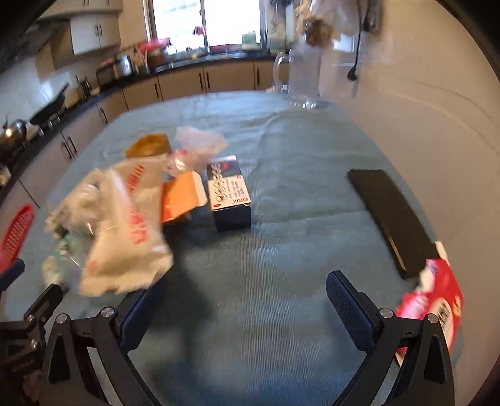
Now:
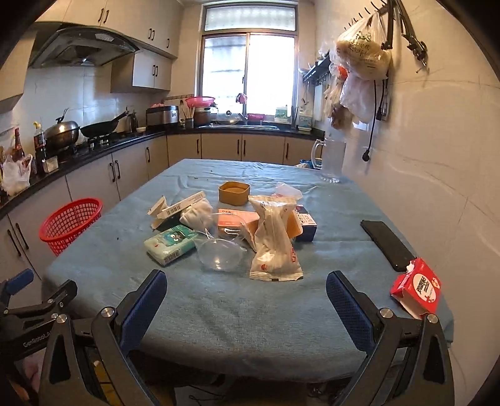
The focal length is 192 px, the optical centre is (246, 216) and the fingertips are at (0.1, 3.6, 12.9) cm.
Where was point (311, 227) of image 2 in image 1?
[237, 208]
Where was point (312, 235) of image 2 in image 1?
[247, 219]
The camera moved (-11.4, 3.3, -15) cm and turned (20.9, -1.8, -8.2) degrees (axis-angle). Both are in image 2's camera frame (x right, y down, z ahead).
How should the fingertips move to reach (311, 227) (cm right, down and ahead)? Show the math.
Same point in image 1: (237, 208)
Lens distortion: small
With the camera's turn undone = (237, 208) rotated by (-20.9, 1.8, 8.2) degrees = (239, 279)
Disparity in x = 239 - 311 = -72 px
Pixels from centre = 239 - 246 = -7 px
Depth = (focal length × move right - pixels from centre × move ahead) / disparity = (192 × (-11.4) - (-7) × (-15)) / (-72) = (-2188.8 - 105) / (-72) = -2293.8 / (-72) = 31.9 cm
Right of the camera ≈ 11.2 cm
Down from the camera ≈ 1.9 cm
Offset = (right, down, depth) - fingertips = (11.2, 1.9, 31.9) - (0.1, 3.6, 12.9) = (11.1, -1.7, 19.0) cm
Between the fingers? no
